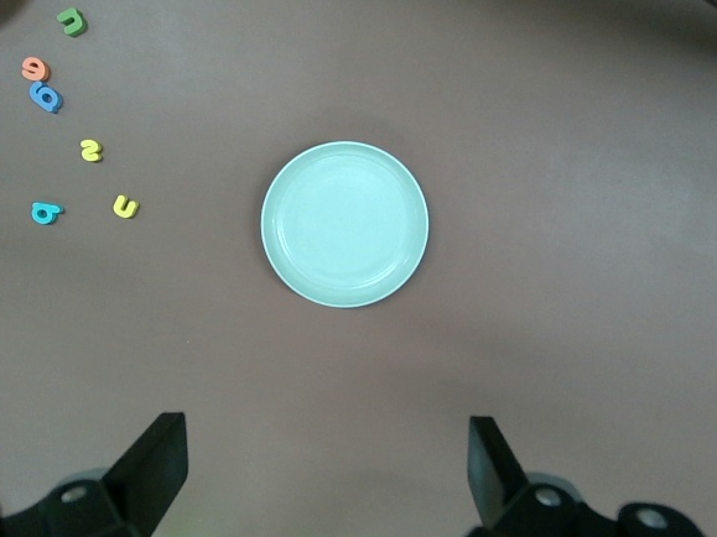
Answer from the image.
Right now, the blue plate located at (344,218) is 436 millimetres from the gripper tips.
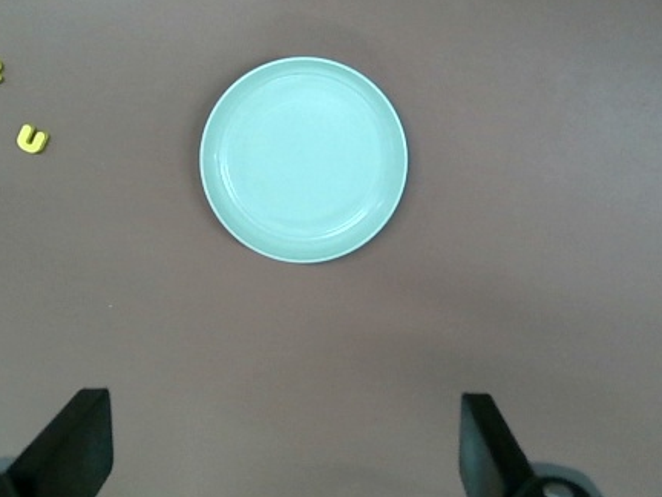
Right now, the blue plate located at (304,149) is 435 millimetres from the gripper tips.
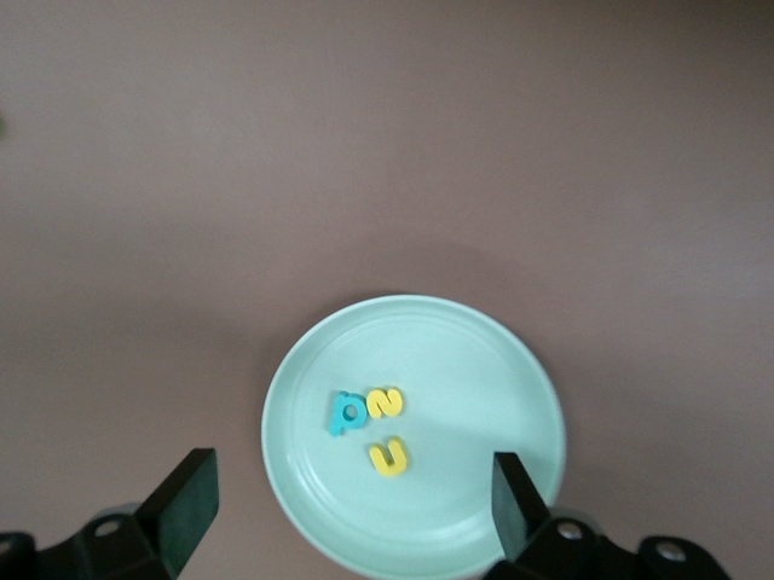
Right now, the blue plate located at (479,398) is 179 millimetres from the gripper tips.
